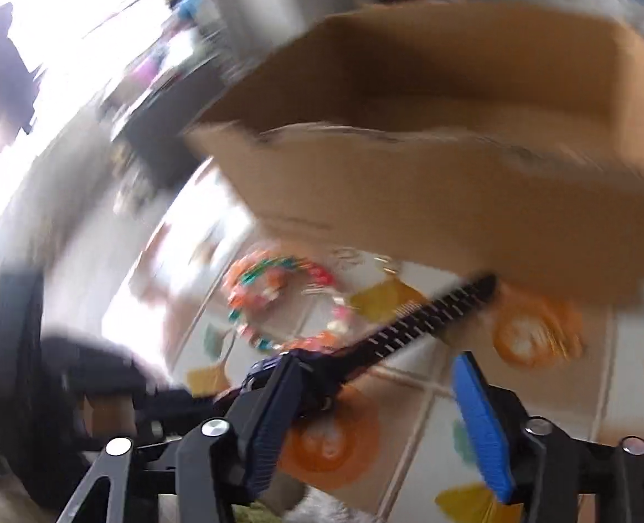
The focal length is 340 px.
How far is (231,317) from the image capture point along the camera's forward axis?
24.9 centimetres

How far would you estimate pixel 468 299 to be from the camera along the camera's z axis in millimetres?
172

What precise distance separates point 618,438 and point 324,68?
1.249 ft

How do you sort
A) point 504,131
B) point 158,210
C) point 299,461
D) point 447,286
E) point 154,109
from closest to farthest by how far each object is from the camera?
point 299,461, point 447,286, point 504,131, point 154,109, point 158,210

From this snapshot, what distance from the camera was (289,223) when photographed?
0.25 meters

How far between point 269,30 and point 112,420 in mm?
1687

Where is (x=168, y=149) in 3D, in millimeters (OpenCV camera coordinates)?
(-703, -499, 1360)

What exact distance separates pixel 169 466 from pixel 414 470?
0.415 ft

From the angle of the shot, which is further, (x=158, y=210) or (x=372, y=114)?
(x=158, y=210)

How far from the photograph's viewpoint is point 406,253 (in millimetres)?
207

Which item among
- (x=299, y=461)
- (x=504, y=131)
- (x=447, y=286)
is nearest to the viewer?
(x=299, y=461)

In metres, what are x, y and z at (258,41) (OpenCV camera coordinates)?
(-0.362, -1.089, 1.424)

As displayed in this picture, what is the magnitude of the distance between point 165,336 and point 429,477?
23.5 centimetres

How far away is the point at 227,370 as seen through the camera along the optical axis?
0.22 metres

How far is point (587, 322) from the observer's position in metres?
0.14

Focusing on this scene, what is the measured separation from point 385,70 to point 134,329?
0.35 meters

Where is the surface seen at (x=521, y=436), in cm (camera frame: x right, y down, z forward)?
(4.4, 4.0, 6.0)

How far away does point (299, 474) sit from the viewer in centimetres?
16.4

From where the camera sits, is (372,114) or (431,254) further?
(372,114)

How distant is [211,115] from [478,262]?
254mm

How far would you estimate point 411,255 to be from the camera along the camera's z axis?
8.05 inches

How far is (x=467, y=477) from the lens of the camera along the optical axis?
129 millimetres

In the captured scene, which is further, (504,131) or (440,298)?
(504,131)
